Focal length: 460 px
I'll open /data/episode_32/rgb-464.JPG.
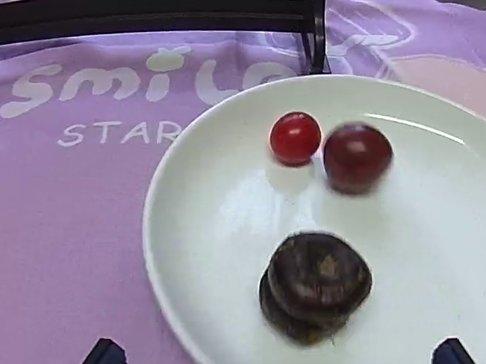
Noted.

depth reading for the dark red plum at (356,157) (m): 0.25
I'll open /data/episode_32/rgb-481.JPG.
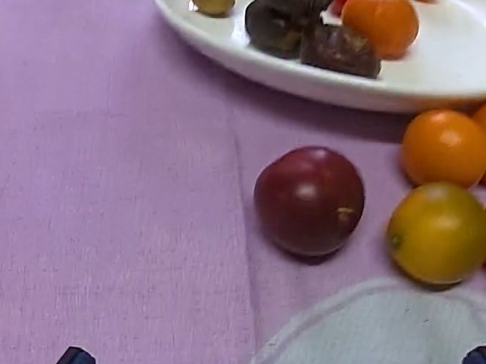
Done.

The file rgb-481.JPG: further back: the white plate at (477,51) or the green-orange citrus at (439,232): white plate
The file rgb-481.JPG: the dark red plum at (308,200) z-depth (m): 0.15
